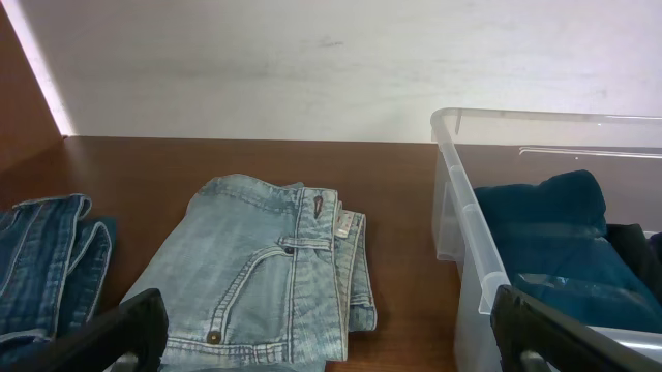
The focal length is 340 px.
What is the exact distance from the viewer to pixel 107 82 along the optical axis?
61.0 centimetres

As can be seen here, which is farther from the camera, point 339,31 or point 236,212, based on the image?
point 339,31

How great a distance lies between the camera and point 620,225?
269mm

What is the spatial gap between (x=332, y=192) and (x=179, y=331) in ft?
0.654

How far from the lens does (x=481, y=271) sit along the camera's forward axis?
160mm

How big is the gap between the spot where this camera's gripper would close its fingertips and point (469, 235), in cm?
11.8

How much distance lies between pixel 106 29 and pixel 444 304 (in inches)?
26.21

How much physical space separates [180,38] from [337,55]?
26.7 cm

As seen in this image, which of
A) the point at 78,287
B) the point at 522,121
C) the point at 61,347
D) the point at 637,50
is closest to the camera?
the point at 61,347

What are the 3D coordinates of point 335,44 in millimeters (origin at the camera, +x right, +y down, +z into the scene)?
(6, -234, 551)

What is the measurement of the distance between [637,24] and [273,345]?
0.676 meters

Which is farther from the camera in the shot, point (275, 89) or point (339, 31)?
point (275, 89)

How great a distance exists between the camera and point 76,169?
0.541 meters

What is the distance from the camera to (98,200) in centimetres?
45.9

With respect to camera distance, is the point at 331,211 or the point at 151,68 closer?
the point at 331,211

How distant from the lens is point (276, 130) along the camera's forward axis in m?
0.634

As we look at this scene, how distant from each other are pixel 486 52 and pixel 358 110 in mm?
227

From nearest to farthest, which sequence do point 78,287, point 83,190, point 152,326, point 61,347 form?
point 61,347 < point 152,326 < point 78,287 < point 83,190

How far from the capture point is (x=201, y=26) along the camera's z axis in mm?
551

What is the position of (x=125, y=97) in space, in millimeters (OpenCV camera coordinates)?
(-386, -167, 622)

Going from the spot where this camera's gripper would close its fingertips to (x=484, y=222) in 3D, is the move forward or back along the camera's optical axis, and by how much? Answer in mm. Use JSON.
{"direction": "forward", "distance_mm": 92}

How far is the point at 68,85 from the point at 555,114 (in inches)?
30.73

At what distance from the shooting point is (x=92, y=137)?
659 mm

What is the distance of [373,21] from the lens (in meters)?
0.529

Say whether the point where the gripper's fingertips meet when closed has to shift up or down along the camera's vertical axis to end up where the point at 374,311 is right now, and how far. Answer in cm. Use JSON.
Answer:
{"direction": "down", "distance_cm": 6.8}

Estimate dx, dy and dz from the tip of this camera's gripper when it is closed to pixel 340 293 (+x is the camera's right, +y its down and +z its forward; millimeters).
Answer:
(8, 54, 181)

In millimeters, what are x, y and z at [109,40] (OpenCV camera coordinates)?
(-385, -253, 573)
